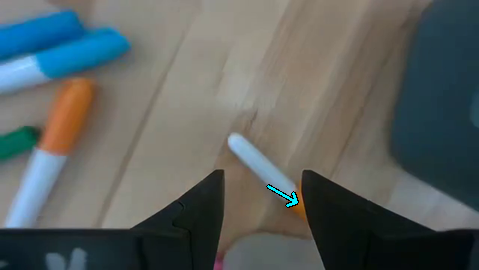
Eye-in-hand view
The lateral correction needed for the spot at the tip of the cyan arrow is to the right.
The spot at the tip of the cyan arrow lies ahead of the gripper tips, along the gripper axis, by 1 inch.
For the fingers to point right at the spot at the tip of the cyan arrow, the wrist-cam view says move down.
